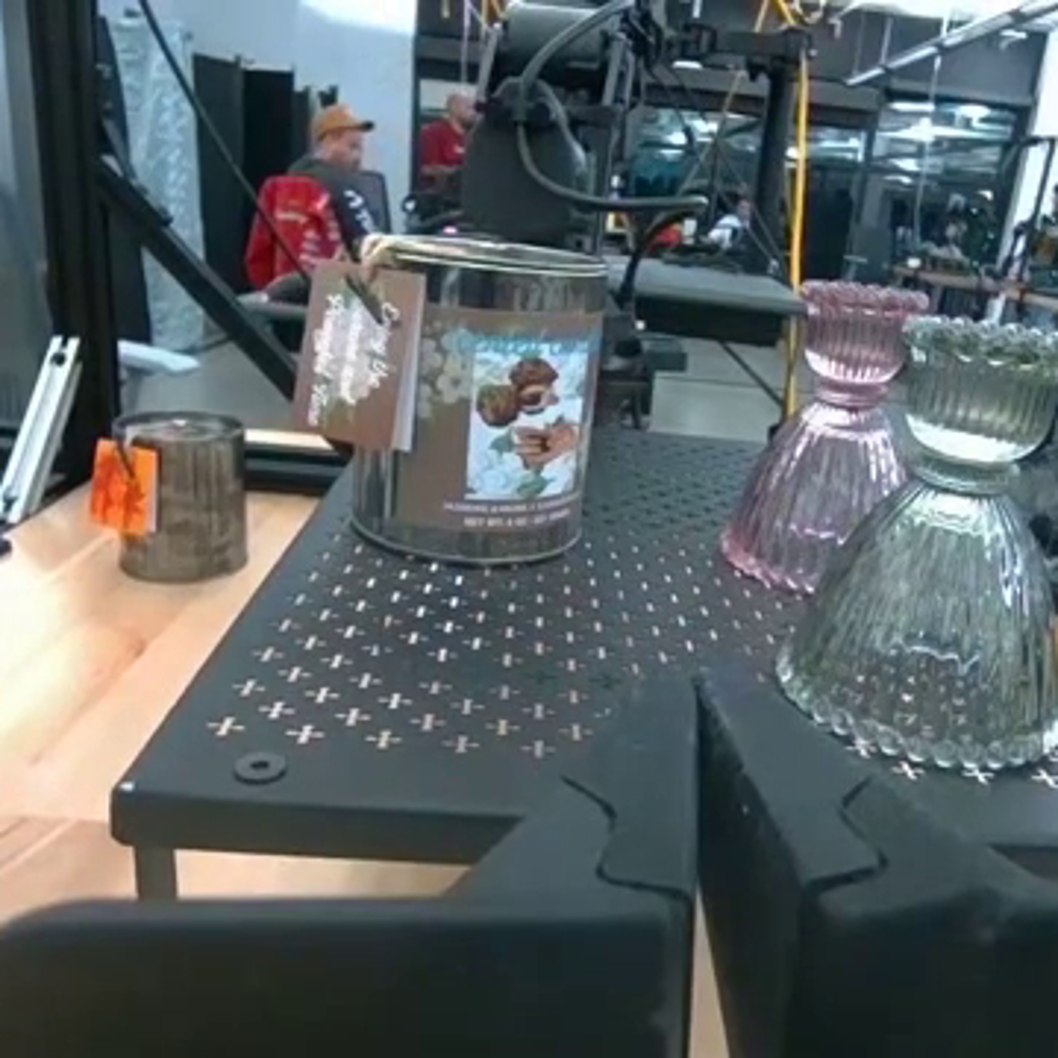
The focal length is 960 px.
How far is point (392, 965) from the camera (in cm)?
3.5
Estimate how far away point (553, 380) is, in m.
0.281
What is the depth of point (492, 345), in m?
0.268
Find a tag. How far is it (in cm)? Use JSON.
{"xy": [121, 471], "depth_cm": 54.7}
